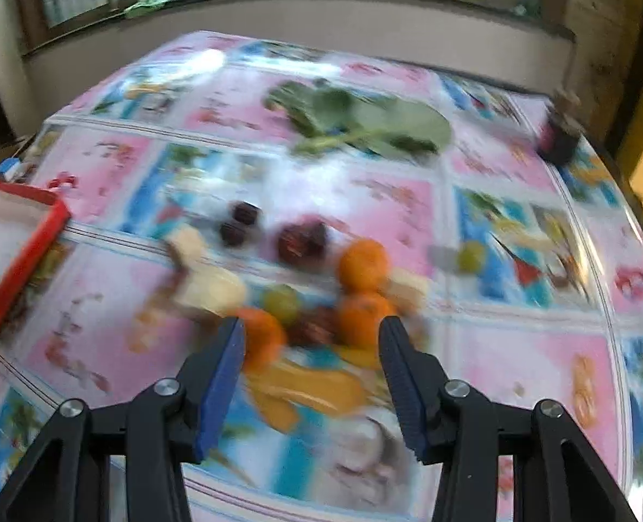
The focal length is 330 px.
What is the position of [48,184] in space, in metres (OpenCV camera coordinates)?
(-0.316, -0.084, 0.283)

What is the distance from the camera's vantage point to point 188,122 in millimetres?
332

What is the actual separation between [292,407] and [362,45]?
4.037 ft

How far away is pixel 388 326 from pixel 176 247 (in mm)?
157

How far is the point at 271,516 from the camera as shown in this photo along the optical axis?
131mm

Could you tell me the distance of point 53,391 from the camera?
16.0 cm

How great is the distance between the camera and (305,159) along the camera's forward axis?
0.312 m

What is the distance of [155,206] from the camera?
27.2 cm

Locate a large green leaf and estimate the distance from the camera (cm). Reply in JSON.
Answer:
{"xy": [368, 123], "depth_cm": 34.0}

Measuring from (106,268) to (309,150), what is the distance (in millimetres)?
218

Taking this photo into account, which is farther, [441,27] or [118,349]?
[441,27]

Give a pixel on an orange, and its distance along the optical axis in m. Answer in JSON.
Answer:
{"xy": [262, 336], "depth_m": 0.169}

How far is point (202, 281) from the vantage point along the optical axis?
185 millimetres

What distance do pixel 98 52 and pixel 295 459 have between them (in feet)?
5.920

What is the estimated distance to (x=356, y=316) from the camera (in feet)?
0.595

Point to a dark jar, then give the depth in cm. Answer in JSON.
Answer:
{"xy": [558, 140], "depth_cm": 30.0}

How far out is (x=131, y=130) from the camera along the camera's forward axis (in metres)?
0.322

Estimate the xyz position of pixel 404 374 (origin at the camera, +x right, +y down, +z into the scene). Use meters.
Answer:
(0.024, 0.033, 0.091)

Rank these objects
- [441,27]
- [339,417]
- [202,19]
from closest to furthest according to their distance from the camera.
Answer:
[339,417] → [441,27] → [202,19]

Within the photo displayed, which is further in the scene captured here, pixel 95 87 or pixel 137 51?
pixel 137 51
